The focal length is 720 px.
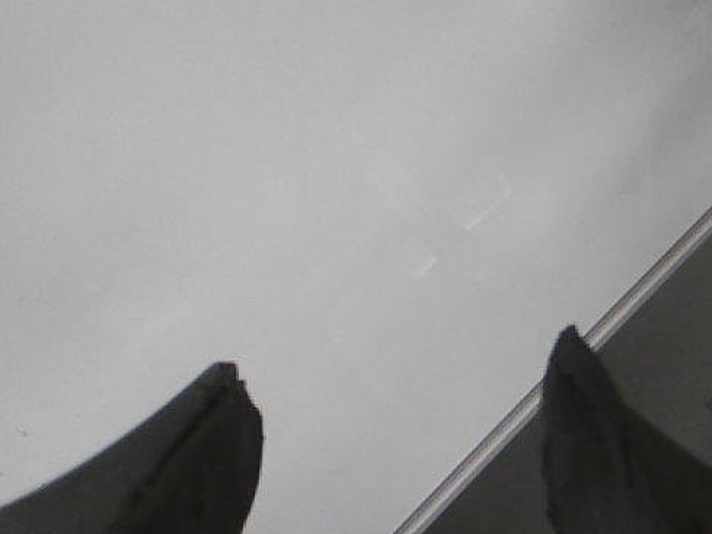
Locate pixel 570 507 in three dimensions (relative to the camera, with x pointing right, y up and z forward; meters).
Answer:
(0.030, -0.034, 0.100)

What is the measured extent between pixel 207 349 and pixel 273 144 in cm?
10.8

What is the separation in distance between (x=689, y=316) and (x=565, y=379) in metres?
1.112

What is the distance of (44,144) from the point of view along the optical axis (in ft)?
1.005

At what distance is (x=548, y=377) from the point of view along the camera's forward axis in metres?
0.111

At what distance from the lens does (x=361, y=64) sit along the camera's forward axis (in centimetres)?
34.6

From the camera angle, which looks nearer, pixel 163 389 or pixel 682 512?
pixel 682 512

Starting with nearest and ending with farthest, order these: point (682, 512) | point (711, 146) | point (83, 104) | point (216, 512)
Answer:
point (682, 512)
point (216, 512)
point (83, 104)
point (711, 146)

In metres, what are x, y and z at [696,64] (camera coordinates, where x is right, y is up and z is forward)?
(0.208, 0.123, 0.427)

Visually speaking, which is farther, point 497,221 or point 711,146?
point 711,146

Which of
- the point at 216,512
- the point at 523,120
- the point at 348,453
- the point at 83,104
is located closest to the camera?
the point at 216,512

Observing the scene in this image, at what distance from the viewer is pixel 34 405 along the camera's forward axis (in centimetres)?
34.0

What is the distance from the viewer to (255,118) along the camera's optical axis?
0.336 meters

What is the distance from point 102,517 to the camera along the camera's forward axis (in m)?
0.070

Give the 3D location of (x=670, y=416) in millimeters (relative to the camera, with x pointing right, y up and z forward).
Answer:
(469, -224, 1056)

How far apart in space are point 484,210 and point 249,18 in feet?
0.541

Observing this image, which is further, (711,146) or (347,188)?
(711,146)

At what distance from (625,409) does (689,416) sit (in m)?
1.078

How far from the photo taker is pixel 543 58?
384 mm

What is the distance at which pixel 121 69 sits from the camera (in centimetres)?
30.7

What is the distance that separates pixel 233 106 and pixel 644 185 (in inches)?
10.46

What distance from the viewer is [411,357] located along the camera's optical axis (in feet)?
1.367

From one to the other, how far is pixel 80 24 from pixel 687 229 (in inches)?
15.25
